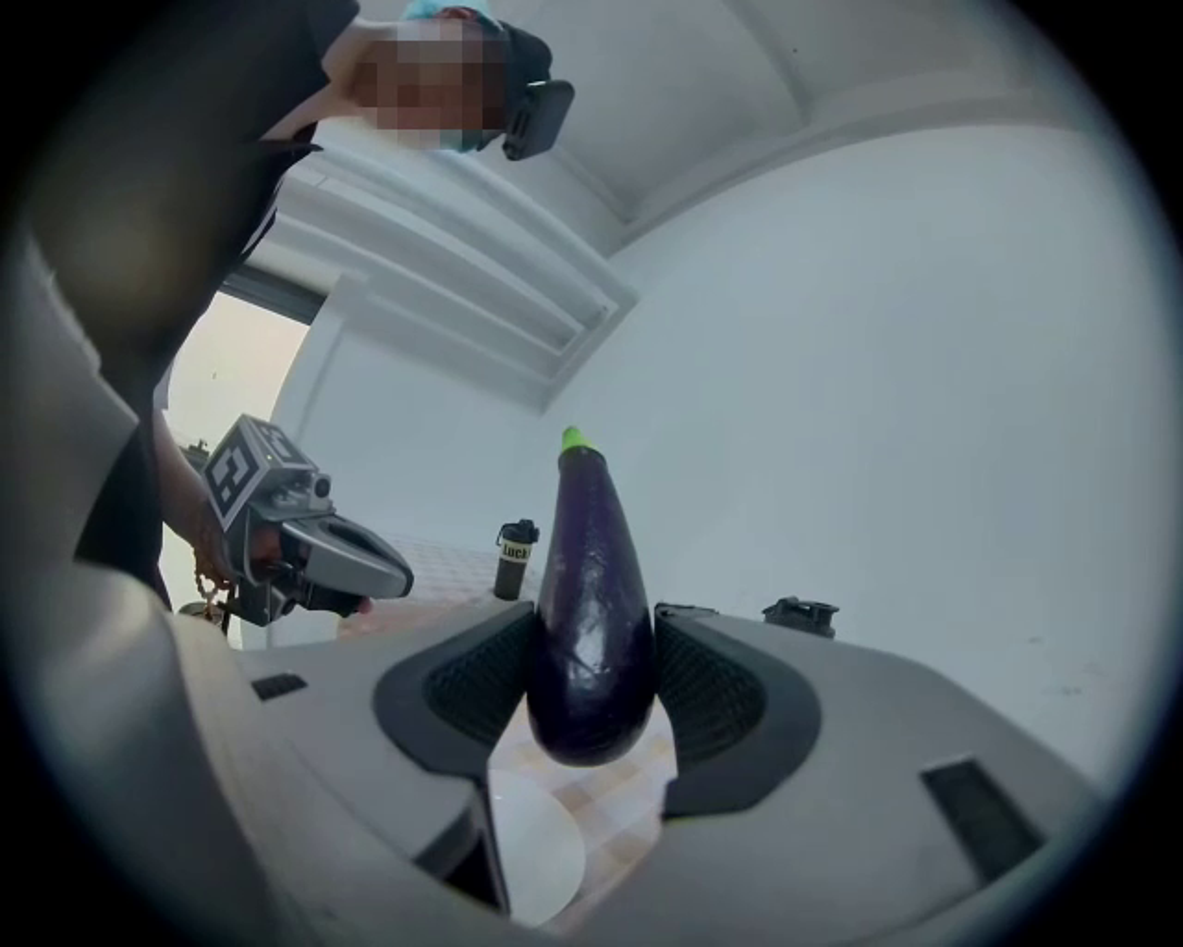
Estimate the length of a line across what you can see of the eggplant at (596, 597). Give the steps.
Physical size ≈ 4.2 cm
Opposite edges: (540, 597), (646, 597)
Apparent size = 646 - 540 = 106 px
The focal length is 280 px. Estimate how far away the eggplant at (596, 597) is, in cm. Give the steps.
Distance from the camera = focal length * physical size / apparent size = 280 * 4.2 / 106 = 11.1 cm
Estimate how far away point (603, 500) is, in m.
0.131
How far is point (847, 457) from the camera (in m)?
0.415
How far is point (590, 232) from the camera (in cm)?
146.3
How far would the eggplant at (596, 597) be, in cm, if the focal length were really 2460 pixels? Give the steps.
Distance from the camera = focal length * physical size / apparent size = 2460 * 4.2 / 106 = 97.5 cm
